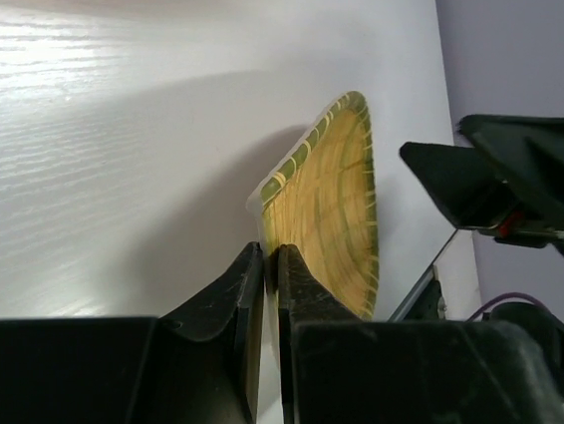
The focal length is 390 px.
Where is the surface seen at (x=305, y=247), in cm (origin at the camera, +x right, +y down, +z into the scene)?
(1.3, 1.9, 21.1)

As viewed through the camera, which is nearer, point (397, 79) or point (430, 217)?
point (397, 79)

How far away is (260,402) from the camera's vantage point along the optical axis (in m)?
0.244

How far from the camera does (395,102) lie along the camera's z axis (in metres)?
0.428

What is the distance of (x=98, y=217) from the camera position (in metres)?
0.168

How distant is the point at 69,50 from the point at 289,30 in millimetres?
166

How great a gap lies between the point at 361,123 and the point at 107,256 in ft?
0.632

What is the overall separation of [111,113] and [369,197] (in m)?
0.186

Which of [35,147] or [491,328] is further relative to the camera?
[35,147]

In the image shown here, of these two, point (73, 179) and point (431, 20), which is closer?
point (73, 179)

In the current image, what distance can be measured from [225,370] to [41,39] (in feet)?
0.501

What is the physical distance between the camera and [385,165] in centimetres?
40.1

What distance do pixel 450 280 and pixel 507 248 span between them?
157 millimetres

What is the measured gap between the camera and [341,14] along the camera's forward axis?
1.120 feet

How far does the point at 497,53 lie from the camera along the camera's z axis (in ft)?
1.808

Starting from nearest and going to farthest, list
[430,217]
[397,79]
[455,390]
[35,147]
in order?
1. [455,390]
2. [35,147]
3. [397,79]
4. [430,217]

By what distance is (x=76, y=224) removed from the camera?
0.529ft

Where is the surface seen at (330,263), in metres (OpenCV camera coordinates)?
(0.029, 0.031, 0.238)

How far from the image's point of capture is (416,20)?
0.491 m

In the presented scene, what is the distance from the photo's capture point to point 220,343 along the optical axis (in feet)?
0.208

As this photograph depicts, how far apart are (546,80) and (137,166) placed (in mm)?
578

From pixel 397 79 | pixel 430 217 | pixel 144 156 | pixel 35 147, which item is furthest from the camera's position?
pixel 430 217

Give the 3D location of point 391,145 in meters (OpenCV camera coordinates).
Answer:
(0.117, -0.072, 0.416)
